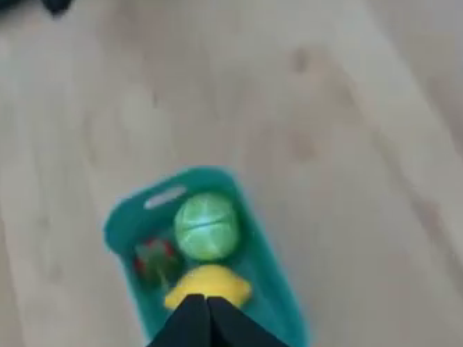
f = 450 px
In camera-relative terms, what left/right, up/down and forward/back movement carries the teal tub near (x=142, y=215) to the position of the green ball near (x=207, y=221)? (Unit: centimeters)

right: 4.8, down: 0.5, back: 1.7

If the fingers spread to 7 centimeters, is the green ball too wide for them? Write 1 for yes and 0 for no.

0

